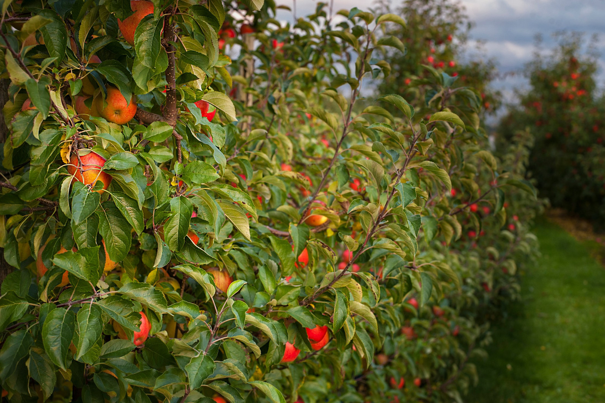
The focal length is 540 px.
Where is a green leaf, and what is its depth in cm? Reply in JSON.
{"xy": [59, 336], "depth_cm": 93.0}
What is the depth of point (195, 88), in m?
1.215
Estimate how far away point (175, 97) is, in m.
1.140
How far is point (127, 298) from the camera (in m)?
1.027
